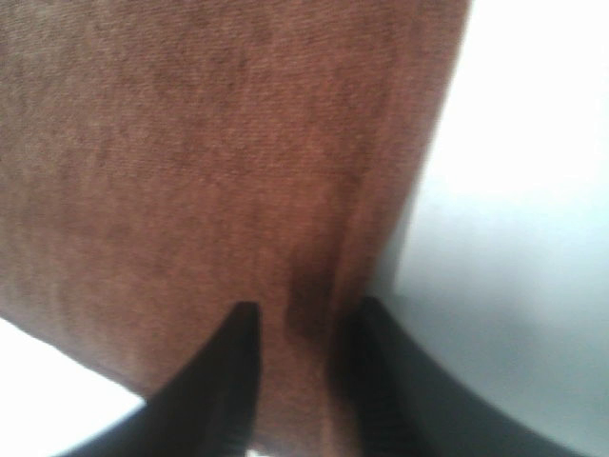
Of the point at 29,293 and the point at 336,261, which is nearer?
the point at 336,261

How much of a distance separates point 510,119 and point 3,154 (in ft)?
0.71

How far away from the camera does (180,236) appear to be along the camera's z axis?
6.17 inches

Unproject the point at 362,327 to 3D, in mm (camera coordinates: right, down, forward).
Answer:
(13, 25, 104)

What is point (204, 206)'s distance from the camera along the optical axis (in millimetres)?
149

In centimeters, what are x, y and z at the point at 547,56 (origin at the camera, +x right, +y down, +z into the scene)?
(4.9, -3.1, 9.7)

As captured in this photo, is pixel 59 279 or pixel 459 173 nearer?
pixel 459 173

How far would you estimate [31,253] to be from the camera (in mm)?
216

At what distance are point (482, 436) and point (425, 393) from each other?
0.01m

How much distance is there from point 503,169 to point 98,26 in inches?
5.75

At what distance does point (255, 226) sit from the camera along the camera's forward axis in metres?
0.14

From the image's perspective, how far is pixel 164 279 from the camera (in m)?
0.16

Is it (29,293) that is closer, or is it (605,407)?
(605,407)

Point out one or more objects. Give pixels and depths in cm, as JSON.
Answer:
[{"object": "cloth", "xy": [191, 143], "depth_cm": 14.9}]

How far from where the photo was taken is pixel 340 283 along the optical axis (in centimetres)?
12.5

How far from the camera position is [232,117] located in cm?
13.8

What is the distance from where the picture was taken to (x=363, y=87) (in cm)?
11.4
